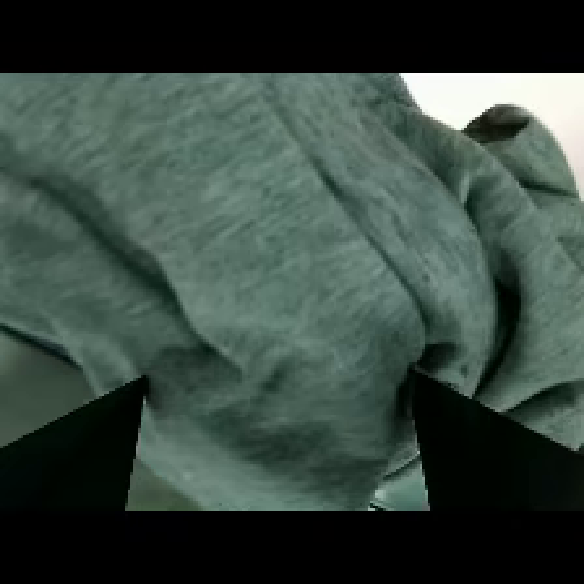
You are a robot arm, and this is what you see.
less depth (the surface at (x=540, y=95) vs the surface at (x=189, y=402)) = the surface at (x=189, y=402)
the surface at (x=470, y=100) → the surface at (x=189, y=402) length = 0.11 metres
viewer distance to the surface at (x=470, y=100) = 0.17 metres
